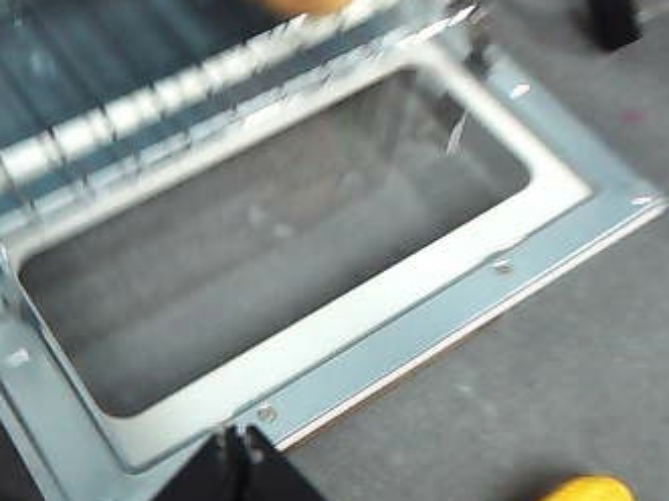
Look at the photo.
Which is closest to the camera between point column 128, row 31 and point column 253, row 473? Point column 253, row 473
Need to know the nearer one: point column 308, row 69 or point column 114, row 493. Point column 114, row 493
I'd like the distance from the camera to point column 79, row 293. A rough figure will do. ~41 centimeters
